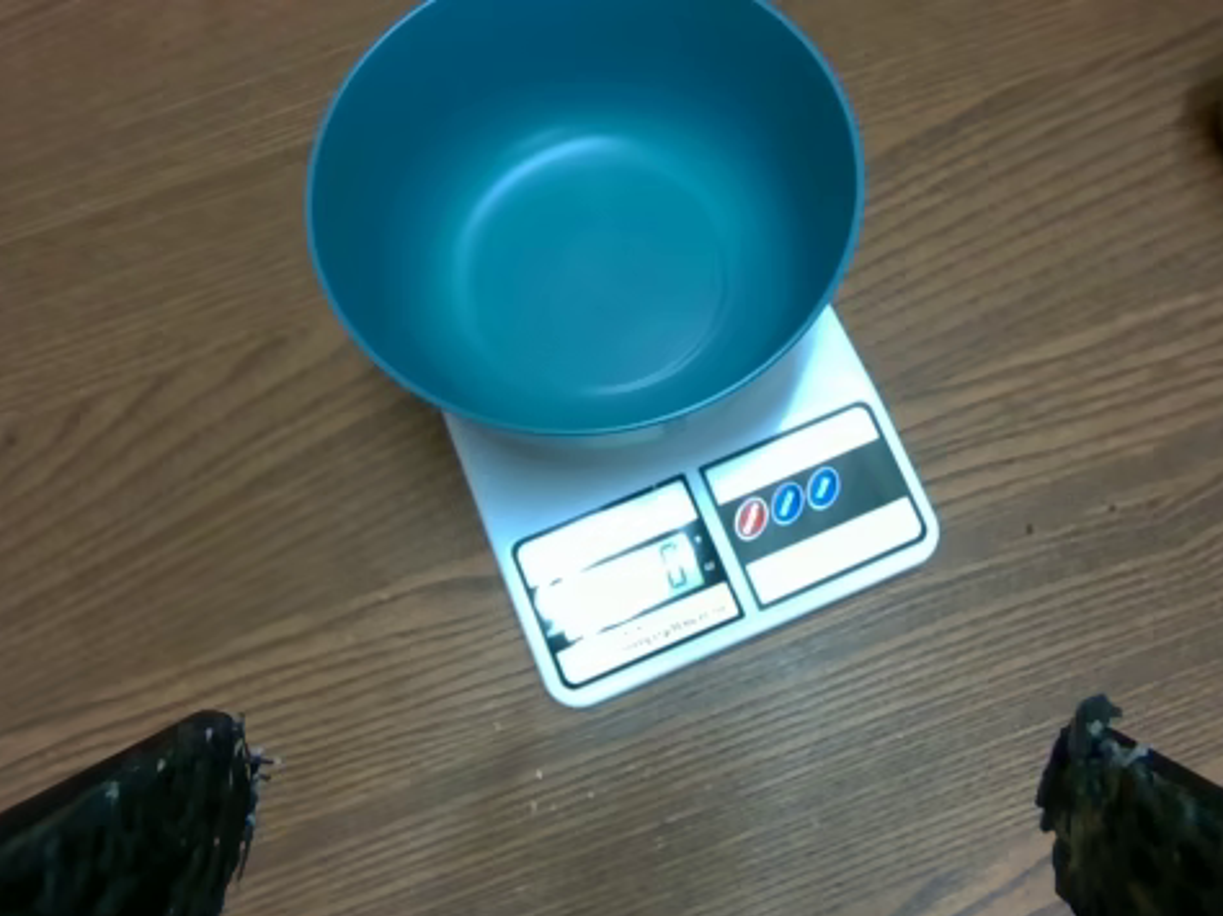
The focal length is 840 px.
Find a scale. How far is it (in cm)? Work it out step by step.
Location: (685, 530)
Opposite edges: (502, 568), (888, 423)
Apparent span = sqrt((888 - 502)^2 + (568 - 423)^2) = 412 px
Actual span ≈ 14.9 cm
Depth = focal length * actual span / apparent span = 840 * 14.9 / 412 = 30.4 cm
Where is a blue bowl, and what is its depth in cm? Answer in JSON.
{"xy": [586, 171], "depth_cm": 31.7}
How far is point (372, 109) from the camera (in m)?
0.267
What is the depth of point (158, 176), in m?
0.375
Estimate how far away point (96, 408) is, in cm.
34.3
